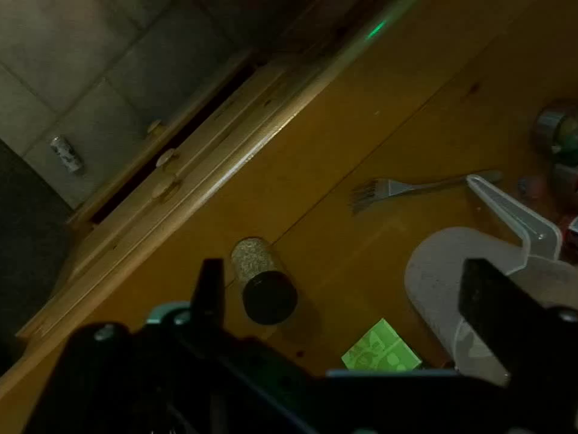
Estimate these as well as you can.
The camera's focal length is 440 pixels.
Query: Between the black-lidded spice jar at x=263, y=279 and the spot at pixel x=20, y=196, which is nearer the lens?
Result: the black-lidded spice jar at x=263, y=279
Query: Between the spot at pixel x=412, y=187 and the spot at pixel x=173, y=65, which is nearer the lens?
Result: the spot at pixel x=412, y=187
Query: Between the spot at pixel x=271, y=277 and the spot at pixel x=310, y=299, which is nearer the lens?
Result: the spot at pixel x=271, y=277
